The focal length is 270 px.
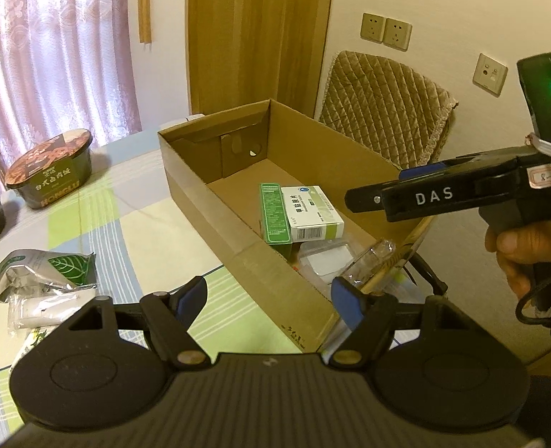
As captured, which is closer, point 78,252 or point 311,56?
point 78,252

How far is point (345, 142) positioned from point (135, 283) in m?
0.348

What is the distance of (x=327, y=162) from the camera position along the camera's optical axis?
40.6 centimetres

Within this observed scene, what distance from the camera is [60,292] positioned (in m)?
0.241

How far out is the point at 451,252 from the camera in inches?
29.24

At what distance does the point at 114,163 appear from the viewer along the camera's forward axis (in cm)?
48.6

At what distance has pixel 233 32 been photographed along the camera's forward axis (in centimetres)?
55.9

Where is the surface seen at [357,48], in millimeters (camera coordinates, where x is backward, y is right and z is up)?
(-688, 266, 557)

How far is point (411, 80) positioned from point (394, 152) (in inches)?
8.48

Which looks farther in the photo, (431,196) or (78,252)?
(78,252)

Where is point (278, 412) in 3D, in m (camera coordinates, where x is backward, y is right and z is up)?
(-0.044, 0.001, -0.038)

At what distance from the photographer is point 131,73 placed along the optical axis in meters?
1.074

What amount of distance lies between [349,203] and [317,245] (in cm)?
16.6

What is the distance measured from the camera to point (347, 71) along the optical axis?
703 millimetres

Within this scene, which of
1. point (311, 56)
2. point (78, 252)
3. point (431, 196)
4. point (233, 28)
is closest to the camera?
point (431, 196)

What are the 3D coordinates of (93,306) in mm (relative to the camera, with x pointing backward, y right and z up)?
(-77, -66, -31)

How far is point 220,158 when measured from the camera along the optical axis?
43.9 cm

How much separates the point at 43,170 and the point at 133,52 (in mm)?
948

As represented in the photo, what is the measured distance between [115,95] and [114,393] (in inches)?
59.58

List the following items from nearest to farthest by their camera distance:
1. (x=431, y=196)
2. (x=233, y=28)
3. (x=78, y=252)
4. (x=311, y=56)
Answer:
(x=431, y=196) → (x=78, y=252) → (x=233, y=28) → (x=311, y=56)

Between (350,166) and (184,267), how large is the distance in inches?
10.79

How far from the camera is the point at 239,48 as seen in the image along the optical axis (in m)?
0.601
